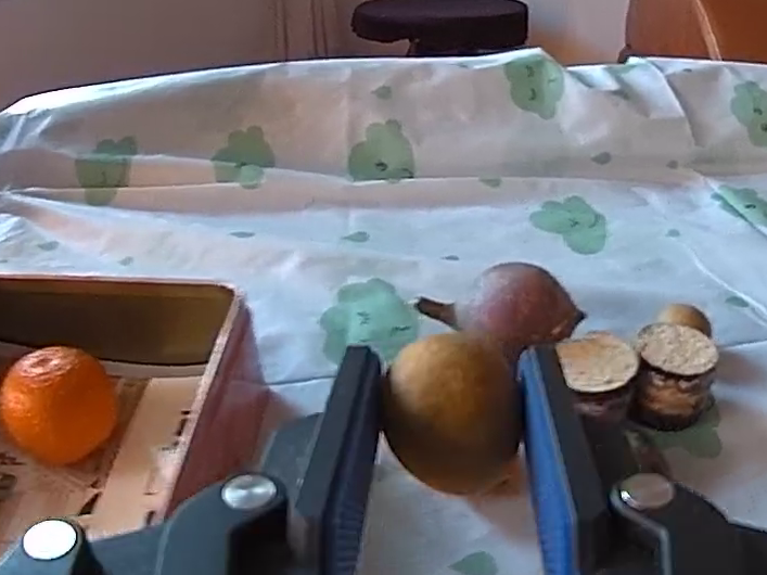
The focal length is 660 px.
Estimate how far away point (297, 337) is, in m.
0.279
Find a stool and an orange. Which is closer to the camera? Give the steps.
Stool: at (440, 23), depth ≈ 204.1 cm
Orange: at (54, 395), depth ≈ 19.1 cm
Comparison: 19.1 < 204.1
Closer to the camera: orange
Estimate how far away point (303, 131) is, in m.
0.440
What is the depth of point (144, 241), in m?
0.346
